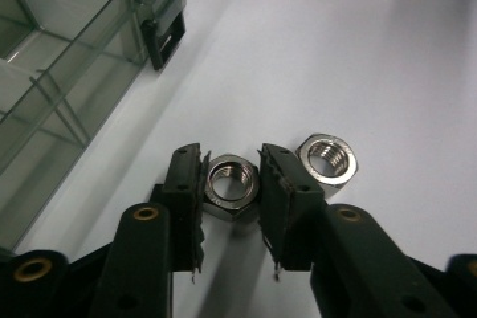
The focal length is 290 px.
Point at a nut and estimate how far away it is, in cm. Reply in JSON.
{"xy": [323, 147], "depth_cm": 10.8}
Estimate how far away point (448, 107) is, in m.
0.128
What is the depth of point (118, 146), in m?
0.118
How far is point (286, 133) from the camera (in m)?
0.121
